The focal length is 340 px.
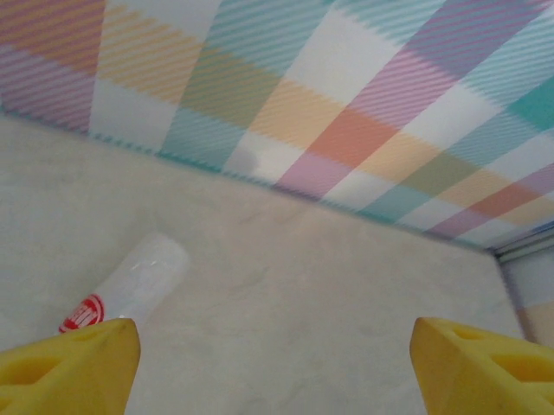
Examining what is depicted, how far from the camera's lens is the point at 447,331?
79 mm

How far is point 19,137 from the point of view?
14.19 inches

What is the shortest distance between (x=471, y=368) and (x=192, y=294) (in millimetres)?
339

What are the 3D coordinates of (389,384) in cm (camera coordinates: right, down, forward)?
(15.7, 23.4, 44.9)

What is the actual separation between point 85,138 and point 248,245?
236 mm

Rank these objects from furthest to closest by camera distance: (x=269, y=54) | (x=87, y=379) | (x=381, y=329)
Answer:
(x=381, y=329) → (x=269, y=54) → (x=87, y=379)

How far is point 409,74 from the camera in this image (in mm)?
363

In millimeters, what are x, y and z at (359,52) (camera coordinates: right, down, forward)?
(88, -157, 339)

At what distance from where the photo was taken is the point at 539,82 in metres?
0.377

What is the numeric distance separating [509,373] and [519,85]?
0.431 m

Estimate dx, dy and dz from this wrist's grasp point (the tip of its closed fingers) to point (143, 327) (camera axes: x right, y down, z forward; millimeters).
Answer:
(-129, 83, 243)

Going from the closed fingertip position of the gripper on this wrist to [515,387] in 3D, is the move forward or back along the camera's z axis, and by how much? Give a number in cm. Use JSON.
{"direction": "back", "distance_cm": 3.5}

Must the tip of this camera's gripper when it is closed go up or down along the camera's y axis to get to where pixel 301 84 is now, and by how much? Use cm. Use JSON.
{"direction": "up", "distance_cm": 17.1}

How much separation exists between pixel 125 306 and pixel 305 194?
0.337 metres

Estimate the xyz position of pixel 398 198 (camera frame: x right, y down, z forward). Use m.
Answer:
(0.214, -0.017, 0.574)

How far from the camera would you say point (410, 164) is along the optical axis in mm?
498

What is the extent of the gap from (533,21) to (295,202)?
0.336m

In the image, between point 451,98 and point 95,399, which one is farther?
point 451,98

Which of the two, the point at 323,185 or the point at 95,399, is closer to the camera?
the point at 95,399

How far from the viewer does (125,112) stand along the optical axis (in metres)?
0.394

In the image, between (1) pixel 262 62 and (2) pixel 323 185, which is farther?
(2) pixel 323 185

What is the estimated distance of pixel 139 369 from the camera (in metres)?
0.317

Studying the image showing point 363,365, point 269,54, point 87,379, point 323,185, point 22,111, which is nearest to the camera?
point 87,379

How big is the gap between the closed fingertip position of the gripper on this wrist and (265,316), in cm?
32.8

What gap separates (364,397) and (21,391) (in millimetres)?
447

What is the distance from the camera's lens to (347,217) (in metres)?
0.562

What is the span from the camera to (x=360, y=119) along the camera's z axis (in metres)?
0.418
